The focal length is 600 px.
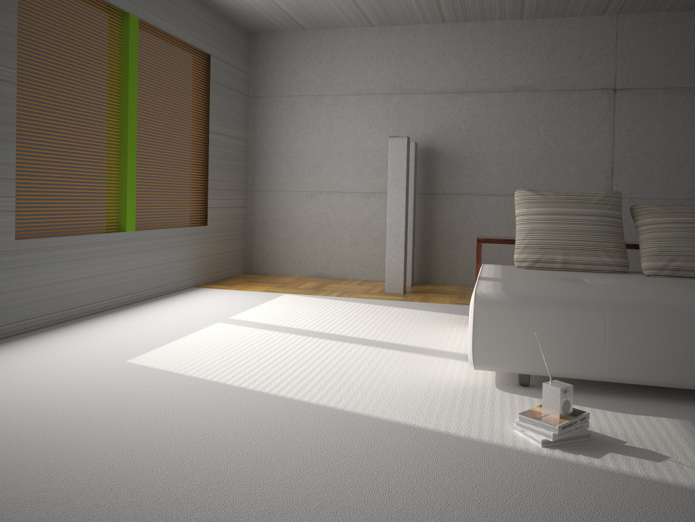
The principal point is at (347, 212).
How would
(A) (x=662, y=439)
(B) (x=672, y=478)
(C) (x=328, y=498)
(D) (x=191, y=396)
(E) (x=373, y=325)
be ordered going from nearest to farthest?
(C) (x=328, y=498)
(B) (x=672, y=478)
(A) (x=662, y=439)
(D) (x=191, y=396)
(E) (x=373, y=325)

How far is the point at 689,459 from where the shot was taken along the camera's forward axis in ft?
7.84

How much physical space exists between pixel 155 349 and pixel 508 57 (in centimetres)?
520

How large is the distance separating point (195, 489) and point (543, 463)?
1.30 m

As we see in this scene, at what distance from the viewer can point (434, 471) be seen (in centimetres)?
223

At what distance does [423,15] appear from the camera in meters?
6.93

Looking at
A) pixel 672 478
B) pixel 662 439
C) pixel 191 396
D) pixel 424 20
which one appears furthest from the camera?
pixel 424 20

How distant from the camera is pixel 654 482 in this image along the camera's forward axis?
2.18 m

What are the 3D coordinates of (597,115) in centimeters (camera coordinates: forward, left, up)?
(680, -284, 110)

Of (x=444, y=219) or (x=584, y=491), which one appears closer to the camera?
(x=584, y=491)

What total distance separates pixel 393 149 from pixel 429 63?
4.90ft

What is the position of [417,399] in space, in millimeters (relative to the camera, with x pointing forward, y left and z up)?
(3024, -351, -941)

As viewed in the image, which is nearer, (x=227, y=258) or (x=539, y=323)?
(x=539, y=323)

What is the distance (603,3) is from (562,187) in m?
2.02

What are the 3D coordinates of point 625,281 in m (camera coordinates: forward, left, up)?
(3.86, -1.79, -0.44)

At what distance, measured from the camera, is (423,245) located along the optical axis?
24.0ft

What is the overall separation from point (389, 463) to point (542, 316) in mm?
1303

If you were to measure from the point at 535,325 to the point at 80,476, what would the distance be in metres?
2.24

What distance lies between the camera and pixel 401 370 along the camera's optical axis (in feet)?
11.6

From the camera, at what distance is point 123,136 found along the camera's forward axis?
17.6 feet

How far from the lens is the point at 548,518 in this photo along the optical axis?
1.91 meters

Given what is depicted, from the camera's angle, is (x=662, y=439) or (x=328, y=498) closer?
(x=328, y=498)

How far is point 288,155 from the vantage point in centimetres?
773
